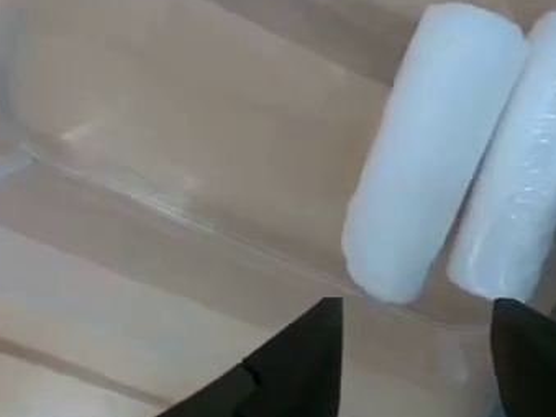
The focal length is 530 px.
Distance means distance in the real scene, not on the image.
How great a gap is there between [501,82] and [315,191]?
64 millimetres

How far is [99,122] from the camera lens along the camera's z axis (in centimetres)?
16.7

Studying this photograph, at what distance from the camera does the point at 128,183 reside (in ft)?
0.564

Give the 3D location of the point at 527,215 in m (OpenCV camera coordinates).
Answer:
(0.065, 0.002, 0.131)

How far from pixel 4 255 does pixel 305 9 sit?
12.2 cm

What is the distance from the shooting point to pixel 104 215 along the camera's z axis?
17.6cm

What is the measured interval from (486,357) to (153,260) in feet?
0.388

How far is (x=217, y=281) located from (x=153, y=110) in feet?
0.187

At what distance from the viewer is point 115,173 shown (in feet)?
0.561

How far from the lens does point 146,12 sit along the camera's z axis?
0.156 m

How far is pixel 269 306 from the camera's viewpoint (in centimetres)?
18.0

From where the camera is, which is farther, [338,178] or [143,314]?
[143,314]

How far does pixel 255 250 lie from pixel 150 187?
0.037 metres

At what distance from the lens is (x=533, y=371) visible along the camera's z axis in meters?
0.077

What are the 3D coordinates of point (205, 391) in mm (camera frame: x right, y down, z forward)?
(-9, 23, 70)

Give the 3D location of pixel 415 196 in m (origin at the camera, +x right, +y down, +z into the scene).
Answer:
(0.036, -0.003, 0.136)

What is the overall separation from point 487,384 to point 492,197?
0.084 m

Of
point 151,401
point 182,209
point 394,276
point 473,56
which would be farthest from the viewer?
point 151,401

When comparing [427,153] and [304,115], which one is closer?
[427,153]

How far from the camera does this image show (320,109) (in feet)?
0.520

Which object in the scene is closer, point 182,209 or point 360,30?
point 360,30

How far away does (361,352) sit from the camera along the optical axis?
7.16 inches

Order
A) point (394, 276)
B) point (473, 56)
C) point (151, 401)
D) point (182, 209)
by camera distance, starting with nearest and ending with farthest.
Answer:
point (473, 56)
point (394, 276)
point (182, 209)
point (151, 401)
